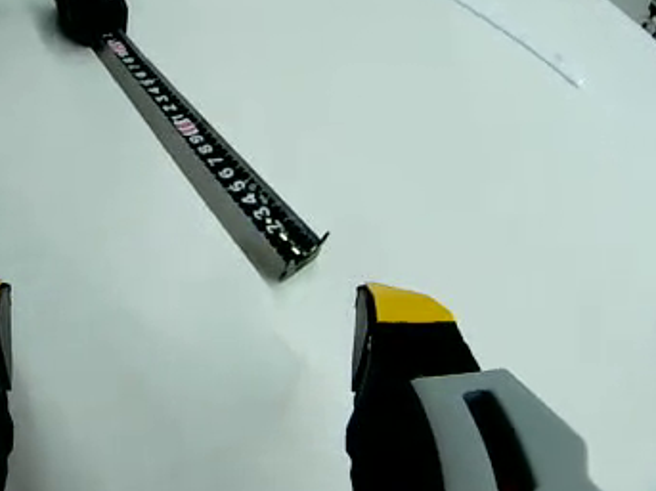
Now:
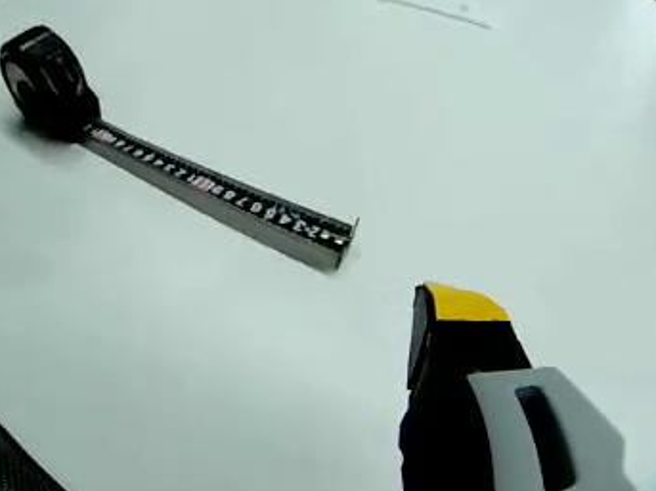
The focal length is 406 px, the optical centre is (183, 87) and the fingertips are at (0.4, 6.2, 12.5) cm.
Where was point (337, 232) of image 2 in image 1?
[298, 239]
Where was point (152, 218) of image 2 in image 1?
[120, 144]
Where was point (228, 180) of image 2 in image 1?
[212, 133]
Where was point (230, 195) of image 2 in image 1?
[206, 150]
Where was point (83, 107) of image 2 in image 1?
[109, 13]
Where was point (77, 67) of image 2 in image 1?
out of view
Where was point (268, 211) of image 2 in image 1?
[237, 182]
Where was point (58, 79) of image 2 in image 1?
out of view
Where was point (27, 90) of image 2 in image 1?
out of view
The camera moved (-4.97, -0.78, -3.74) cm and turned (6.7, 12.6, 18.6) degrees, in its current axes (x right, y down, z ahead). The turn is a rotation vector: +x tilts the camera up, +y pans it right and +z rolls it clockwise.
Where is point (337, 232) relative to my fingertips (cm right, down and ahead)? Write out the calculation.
Same point in image 1: (298, 239)
Lens distortion: too large to triangulate
Depth by eye ≈ 21.1 cm
Right of the camera ≈ 8.8 cm
Down from the camera ≈ 8.3 cm
Offset = (right, down, depth) − fingertips = (8.8, 8.3, 21.1) − (0.4, 6.2, 12.5) = (8.4, 2.1, 8.6) cm
Between the fingers? no
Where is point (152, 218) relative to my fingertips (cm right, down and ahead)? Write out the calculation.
Same point in image 1: (120, 144)
Lens distortion: small
Without the rotation = (120, 144) rotated by (-6.7, -12.6, -18.6) degrees = (54, 231)
Parallax in x = 54 − 152 = -98 px
Pixels from centre = 54 − 183 = -129 px
Depth = (focal length × move right − pixels from centre × move ahead) ÷ parallax = (406 × (-4.97) − (-129) × (-3.74)) ÷ (-98) = (-2017.82 − 482.46) ÷ (-98) = -2500.28 ÷ (-98) = 25.5 cm
Right of the camera ≈ -2.1 cm
Down from the camera ≈ 8.6 cm
Offset = (right, down, depth) − fingertips = (-2.1, 8.6, 25.5) − (0.4, 6.2, 12.5) = (-2.5, 2.4, 13.0) cm
Between the fingers? no
